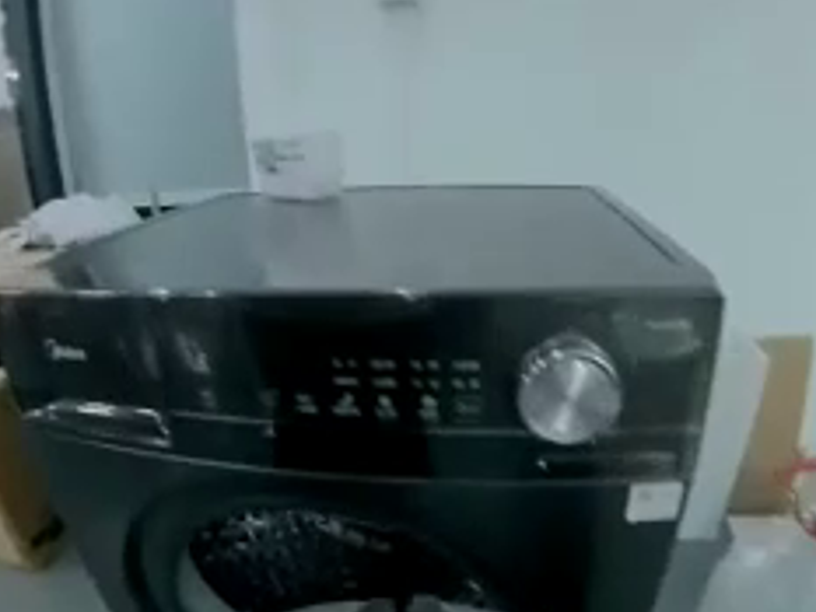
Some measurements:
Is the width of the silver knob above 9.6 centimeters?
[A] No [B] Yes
[A]
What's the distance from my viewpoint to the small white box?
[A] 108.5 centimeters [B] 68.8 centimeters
[B]
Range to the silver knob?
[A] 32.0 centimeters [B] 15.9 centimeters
[A]
